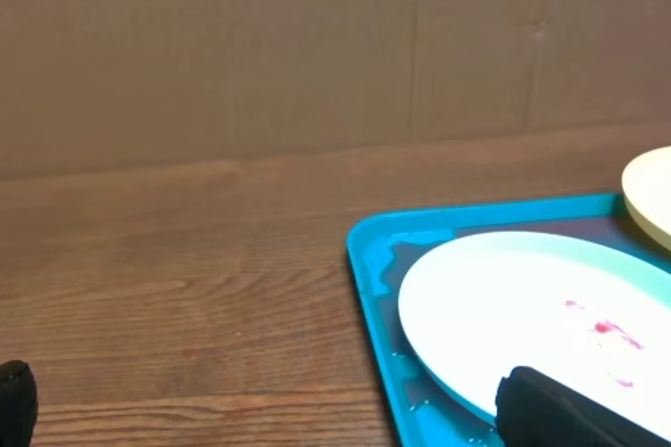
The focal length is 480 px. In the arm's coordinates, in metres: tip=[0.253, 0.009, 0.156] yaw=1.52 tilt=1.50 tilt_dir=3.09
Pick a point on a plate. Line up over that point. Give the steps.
Plate: at (521, 298)
Where the gripper would land: below the picture
Error right in the picture ≈ 0.165 m
Error up in the picture ≈ 0.196 m
Picture right, in the arm's axes = (cos(yaw), sin(yaw)) = (cos(1.52), sin(1.52)) = (0.051, 0.999)
Picture up, in the arm's axes = (-sin(yaw), cos(yaw)) = (-0.999, 0.051)
Move = error right × picture right + error up × picture up = 0.165 × (0.051, 0.999) + 0.196 × (-0.999, 0.051) = (-0.187, 0.175) m
Target = tip + move = (0.253, 0.009) + (-0.187, 0.175) = (0.066, 0.184) m
Distance to move = √((-0.187)² + 0.175²) = 0.256 m
Lined up before the move (within 0.02 m)? 0.256 ≥ 0.02, so no
